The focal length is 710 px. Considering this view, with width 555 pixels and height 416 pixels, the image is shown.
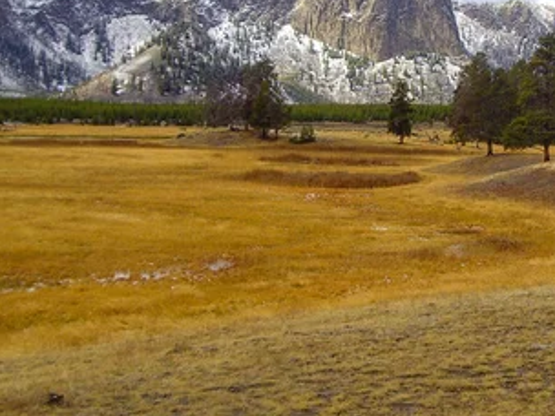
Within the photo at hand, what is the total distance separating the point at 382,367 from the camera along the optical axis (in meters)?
14.8

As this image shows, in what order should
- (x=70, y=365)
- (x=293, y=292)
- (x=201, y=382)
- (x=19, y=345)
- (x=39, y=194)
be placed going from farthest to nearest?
(x=39, y=194), (x=293, y=292), (x=19, y=345), (x=70, y=365), (x=201, y=382)

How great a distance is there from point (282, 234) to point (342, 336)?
23.4 metres

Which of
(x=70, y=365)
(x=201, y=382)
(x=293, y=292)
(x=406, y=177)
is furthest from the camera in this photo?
(x=406, y=177)

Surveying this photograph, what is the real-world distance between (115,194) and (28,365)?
1497 inches

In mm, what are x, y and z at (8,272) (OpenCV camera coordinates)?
(-11287, 2776, 32366)

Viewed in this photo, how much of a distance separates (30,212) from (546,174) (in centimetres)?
3845

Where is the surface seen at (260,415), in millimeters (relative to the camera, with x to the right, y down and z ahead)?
(-287, 3750, 13021)

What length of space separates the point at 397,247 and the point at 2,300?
1843cm

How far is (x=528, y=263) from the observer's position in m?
31.6

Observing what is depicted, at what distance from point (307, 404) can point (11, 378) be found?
837 cm

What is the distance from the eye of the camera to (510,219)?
1751 inches

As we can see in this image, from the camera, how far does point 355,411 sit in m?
12.6

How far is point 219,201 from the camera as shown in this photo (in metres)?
54.1

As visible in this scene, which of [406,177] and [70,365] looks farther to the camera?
[406,177]

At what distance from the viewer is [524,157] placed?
7247 centimetres

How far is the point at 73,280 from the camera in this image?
1244 inches

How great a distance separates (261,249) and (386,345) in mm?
21174

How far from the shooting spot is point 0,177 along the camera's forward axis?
2585 inches

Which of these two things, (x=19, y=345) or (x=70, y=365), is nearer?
(x=70, y=365)

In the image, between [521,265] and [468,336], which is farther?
[521,265]

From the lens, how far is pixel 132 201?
53133 millimetres

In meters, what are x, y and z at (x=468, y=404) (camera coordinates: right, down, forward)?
(3.39, 3.51, 12.30)
